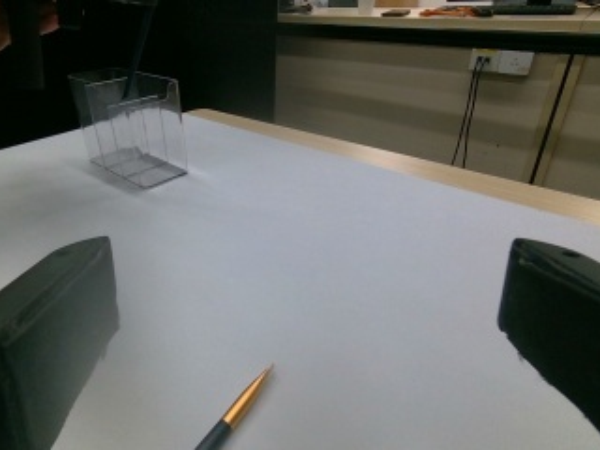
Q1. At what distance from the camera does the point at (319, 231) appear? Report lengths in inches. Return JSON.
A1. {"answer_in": 14}

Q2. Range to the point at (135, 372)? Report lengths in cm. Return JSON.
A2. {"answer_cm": 22}

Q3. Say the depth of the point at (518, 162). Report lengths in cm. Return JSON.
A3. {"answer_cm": 143}

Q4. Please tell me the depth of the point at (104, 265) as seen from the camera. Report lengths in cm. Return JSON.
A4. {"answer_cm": 8}

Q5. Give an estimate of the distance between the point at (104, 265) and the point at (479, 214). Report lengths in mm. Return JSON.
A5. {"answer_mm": 361}

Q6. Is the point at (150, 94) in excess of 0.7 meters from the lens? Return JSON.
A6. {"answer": false}

